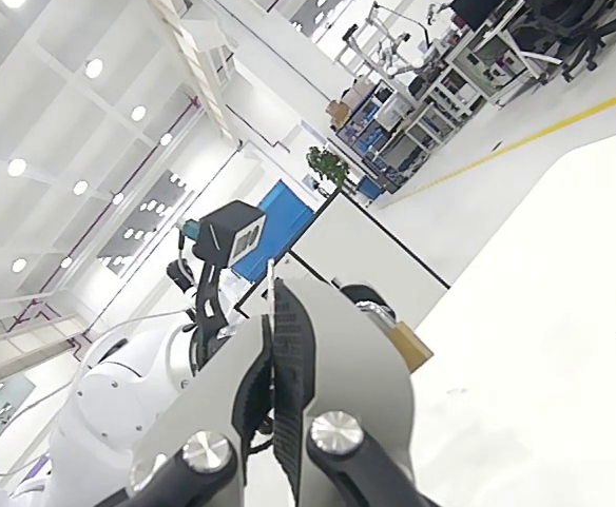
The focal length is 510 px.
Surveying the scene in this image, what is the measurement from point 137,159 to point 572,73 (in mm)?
4488

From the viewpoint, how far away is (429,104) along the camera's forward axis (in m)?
5.685

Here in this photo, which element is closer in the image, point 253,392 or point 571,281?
point 253,392

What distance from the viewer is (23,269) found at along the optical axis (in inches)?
221.97

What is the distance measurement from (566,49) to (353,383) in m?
4.591

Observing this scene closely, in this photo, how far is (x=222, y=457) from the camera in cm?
8.1

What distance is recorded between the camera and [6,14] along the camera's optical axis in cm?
345.5

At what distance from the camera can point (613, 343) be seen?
1.158ft

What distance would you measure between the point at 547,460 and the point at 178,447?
304mm

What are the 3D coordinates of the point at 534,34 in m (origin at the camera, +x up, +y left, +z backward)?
(1.601, -1.653, -4.034)

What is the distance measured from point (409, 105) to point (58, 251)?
436.6 centimetres

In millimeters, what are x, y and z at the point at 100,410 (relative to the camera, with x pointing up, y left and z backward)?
(-134, 178, -410)

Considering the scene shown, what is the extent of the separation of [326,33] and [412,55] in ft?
3.726

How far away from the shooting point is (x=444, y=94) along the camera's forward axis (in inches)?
220.22

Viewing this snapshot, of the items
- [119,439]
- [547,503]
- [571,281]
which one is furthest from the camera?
[571,281]

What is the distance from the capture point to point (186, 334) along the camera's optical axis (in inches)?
15.94

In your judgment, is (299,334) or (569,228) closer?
(299,334)

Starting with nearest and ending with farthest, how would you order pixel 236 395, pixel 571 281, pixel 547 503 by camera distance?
pixel 236 395 < pixel 547 503 < pixel 571 281

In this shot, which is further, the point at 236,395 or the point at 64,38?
the point at 64,38

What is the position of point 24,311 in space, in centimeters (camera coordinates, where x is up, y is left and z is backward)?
(-66.1, 341.9, -573.4)

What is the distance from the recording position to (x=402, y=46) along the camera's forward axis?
6099mm

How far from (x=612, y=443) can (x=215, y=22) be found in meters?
4.981

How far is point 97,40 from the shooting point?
14.602 feet
